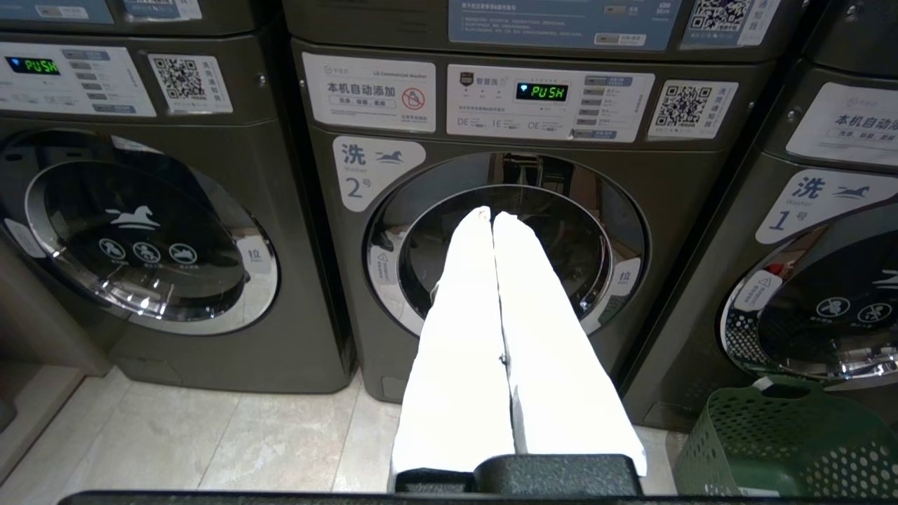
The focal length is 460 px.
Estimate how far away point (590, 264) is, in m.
0.884
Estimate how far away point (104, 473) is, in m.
1.171
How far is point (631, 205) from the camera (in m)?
0.776
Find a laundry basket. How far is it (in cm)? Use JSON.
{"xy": [777, 444], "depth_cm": 115.7}
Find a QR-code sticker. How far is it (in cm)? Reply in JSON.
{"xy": [188, 74], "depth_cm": 67.0}
